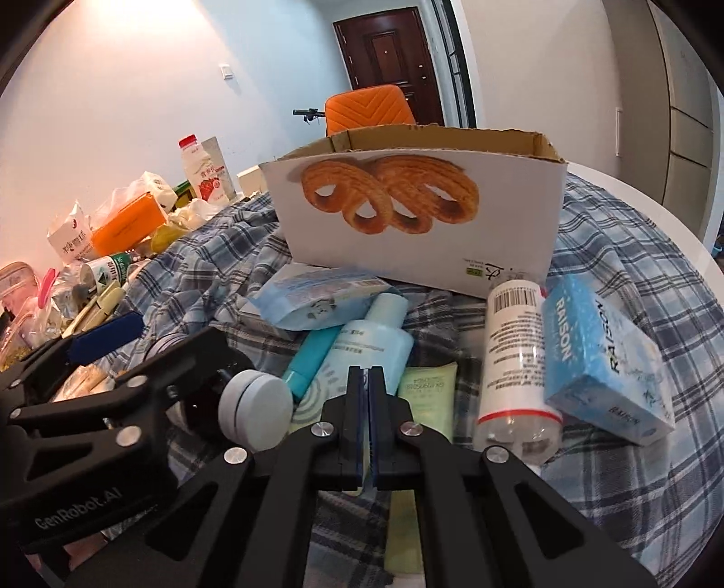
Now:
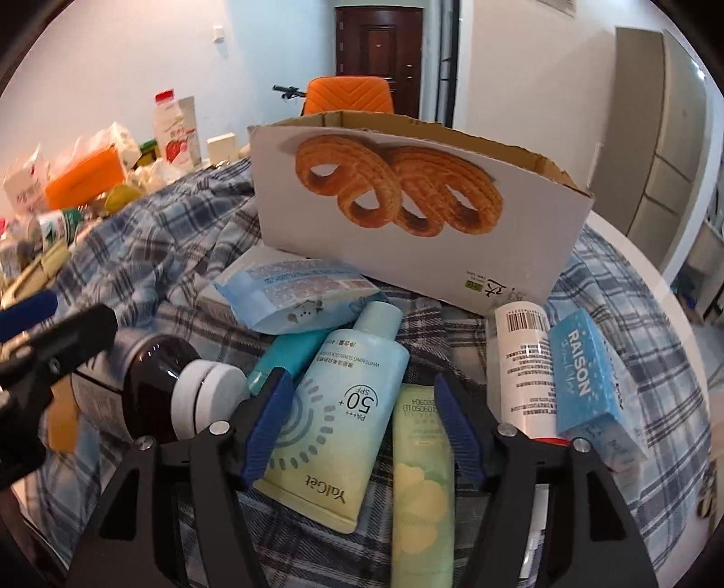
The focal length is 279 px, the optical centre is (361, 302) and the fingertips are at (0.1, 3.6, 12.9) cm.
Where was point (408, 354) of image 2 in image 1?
[412, 339]
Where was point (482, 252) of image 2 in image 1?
[473, 238]
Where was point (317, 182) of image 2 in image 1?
[323, 202]
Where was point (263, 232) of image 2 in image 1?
[292, 251]
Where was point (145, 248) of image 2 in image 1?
[192, 279]
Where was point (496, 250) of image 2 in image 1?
[485, 235]
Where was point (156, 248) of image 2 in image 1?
[202, 278]
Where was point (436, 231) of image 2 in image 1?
[428, 227]
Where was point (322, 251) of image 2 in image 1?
[341, 261]
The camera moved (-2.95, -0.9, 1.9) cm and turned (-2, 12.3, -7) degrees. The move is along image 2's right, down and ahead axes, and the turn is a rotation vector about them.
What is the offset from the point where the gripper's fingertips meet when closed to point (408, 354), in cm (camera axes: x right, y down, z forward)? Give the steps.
In image 1: (412, 339)
Lens distortion: small
With the camera's turn undone = (412, 339) rotated by (2, -12.3, 7) degrees = (347, 331)
Shift in x = 347 - 408 = -61 px
Pixels from centre = 347 - 361 = -14 px
Depth = (focal length * move right - pixels from centre * move ahead) / shift = (279 * (-2.95) - (-14) * 1.9) / (-61) = (-823.05 - (-26.6)) / (-61) = -796.45 / (-61) = 13.1 cm
Right of the camera = (x - centre x) * depth / focal length = (408 - 361) * 13.1 / 279 = 2.2 cm
Down from the camera = (y - centre y) * depth / focal length = (354 - 302) * 13.1 / 279 = 2.4 cm
From the fingertips = (right, down, depth) - fingertips = (2.2, 2.4, 13.1) - (0.1, 3.6, 12.9) = (2.1, -1.2, 0.2) cm
If I closed now, would that point be between the fingertips? maybe
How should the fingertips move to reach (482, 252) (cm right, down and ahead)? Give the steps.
In image 1: (473, 238)
Lens distortion: small
With the camera's turn undone = (473, 238) rotated by (2, -12.3, 7) degrees = (416, 242)
Shift in x = 416 - 482 = -66 px
Pixels from centre = 416 - 361 = 55 px
Depth = (focal length * move right - pixels from centre * move ahead) / shift = (279 * (-2.95) - 55 * 1.9) / (-66) = (-823.05 - 104.5) / (-66) = -927.55 / (-66) = 14.1 cm
Right of the camera: about 6.6 cm
Down from the camera: about -2.7 cm
From the fingertips = (right, down, depth) - fingertips = (6.6, -2.7, 14.1) - (0.1, 3.6, 12.9) = (6.5, -6.3, 1.2) cm
If I closed now, would that point be between the fingertips? no
